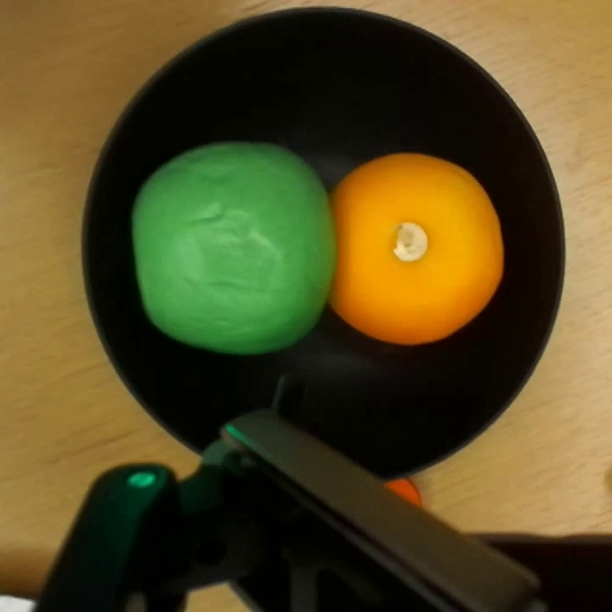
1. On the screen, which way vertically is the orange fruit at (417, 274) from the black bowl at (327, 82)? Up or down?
Down
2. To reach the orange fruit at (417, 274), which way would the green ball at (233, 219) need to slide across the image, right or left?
Right
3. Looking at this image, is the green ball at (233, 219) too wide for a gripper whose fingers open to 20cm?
No
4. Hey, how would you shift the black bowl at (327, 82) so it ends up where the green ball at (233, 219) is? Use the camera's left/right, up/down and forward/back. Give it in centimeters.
3.0cm left, 6.6cm down, 5.0cm back
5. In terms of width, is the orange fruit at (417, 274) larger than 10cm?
No
